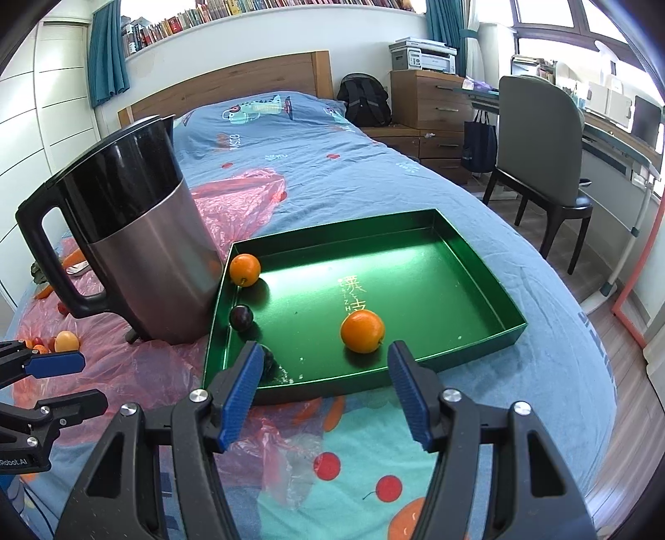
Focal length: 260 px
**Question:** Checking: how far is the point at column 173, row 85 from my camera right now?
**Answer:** I'd estimate 1135 millimetres.

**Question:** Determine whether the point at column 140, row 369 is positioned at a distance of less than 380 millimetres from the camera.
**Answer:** yep

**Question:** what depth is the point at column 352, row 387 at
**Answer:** I'd estimate 193 millimetres.

